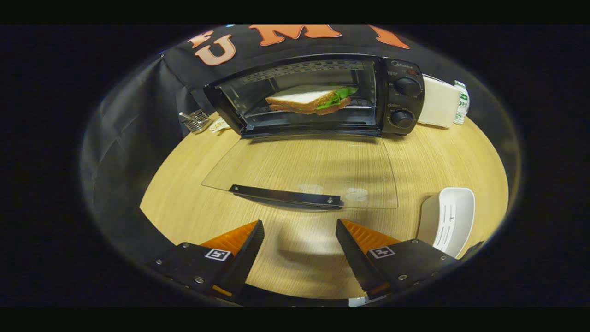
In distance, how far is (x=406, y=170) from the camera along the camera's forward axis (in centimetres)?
20.1

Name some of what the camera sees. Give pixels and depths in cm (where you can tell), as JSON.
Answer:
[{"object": "white dish", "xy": [450, 218]}, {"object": "black handle bar", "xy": [286, 195], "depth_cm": 21.3}, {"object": "white box", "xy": [438, 107]}, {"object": "round wooden table", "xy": [193, 175], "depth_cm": 35.4}, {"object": "small metal rack", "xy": [197, 121], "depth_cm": 53.2}, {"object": "black toaster oven", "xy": [393, 101], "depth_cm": 15.9}]

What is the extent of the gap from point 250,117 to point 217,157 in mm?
157

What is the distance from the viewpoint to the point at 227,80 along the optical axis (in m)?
0.21

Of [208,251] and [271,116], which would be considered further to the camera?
[271,116]

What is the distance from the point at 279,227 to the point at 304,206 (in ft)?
0.17

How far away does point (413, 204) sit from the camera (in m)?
0.17

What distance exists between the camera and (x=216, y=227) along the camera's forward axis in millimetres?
230

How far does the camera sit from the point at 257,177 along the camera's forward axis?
0.27 meters

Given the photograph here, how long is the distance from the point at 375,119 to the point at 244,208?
28.2 cm

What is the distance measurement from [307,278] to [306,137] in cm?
28.9

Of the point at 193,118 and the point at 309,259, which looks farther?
the point at 193,118

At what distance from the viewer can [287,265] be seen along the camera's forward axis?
0.534ft

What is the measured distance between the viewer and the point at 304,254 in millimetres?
168

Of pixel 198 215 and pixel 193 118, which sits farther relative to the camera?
pixel 193 118

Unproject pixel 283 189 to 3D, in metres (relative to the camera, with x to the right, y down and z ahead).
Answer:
(-0.026, 0.032, 0.240)

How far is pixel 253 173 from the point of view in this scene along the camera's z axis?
283 millimetres

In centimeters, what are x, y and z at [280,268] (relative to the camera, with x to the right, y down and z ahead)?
(-2.5, 14.8, 16.3)
